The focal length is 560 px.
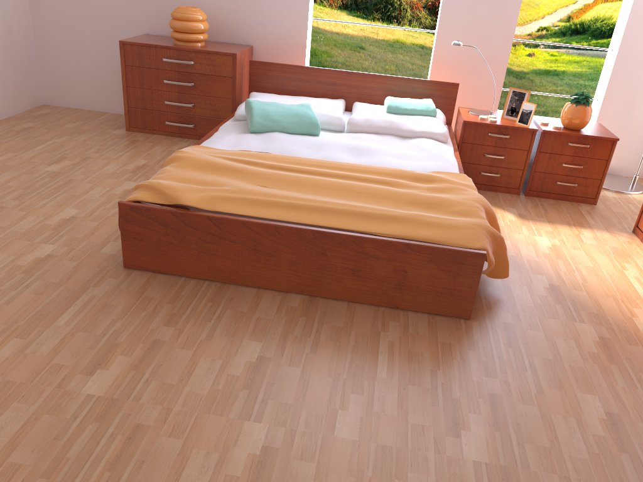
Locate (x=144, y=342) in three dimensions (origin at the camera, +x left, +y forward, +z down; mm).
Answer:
(600, 1889, 346)

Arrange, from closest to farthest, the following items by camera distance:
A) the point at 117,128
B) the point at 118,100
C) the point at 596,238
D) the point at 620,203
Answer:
the point at 596,238
the point at 620,203
the point at 117,128
the point at 118,100

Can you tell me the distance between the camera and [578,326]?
221 centimetres

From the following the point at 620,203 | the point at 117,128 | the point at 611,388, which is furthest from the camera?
the point at 117,128

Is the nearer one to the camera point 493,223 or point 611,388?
point 611,388

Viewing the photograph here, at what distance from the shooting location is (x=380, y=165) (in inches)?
109

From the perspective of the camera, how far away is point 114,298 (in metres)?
2.11

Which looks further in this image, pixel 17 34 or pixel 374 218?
pixel 17 34

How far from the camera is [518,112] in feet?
11.1

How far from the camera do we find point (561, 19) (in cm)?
536

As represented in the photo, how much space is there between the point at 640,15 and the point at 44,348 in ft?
12.8

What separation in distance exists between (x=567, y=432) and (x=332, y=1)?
5.07m

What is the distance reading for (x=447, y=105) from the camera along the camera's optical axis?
3.76m

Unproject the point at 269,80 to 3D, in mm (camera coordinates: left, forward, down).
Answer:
(363, 3858, -1111)

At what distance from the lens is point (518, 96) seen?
11.1 feet

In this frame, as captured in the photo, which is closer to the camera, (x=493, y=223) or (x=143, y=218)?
(x=143, y=218)

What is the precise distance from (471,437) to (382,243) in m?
0.76

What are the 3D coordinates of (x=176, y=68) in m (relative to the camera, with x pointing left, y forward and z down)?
(0.98, 3.76, -1.17)

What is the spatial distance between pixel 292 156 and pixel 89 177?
1.25m

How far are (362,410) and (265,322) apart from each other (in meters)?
0.54

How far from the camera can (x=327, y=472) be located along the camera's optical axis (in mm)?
1475

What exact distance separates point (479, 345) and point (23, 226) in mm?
2068

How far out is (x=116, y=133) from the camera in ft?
12.9
